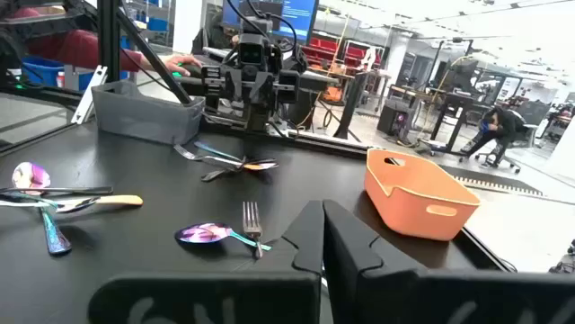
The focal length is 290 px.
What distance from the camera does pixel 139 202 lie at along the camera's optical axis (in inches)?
14.68

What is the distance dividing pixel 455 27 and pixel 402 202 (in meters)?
4.806

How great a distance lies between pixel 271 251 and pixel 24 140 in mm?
555

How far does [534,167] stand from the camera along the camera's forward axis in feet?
13.789

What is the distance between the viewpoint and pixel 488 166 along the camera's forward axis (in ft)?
13.195

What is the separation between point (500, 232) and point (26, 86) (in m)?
2.891

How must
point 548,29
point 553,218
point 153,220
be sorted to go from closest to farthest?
point 153,220
point 553,218
point 548,29

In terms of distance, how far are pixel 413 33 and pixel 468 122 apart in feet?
5.052

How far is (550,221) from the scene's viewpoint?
2.730m

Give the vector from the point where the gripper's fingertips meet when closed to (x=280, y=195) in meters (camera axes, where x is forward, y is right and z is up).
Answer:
(0.376, -0.025, -0.035)

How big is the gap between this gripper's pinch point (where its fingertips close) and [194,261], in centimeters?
24.2

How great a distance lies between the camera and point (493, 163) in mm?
4106

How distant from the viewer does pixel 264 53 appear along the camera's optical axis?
0.539 meters

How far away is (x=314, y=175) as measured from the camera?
0.602 m

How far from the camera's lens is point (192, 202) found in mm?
407

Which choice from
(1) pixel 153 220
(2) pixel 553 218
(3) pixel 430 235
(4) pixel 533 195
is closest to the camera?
(1) pixel 153 220

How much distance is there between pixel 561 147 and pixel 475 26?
2.049m

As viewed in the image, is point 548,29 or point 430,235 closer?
point 430,235

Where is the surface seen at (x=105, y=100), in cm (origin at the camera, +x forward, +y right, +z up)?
(55.4, -35.4, 12.1)

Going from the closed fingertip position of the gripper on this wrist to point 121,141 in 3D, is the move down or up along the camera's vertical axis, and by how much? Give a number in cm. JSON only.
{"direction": "up", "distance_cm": 5.9}

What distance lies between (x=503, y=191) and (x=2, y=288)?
399.7 centimetres

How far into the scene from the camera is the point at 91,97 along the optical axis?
0.593 m

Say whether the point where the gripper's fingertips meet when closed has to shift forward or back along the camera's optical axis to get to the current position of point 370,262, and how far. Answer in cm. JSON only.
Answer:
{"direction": "back", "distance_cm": 4.7}

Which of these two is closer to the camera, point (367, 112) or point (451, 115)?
point (451, 115)

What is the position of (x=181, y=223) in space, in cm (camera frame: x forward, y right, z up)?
(36.0, -13.4, -7.4)

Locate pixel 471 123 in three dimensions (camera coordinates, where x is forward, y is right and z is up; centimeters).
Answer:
(423.4, 266.0, 58.5)
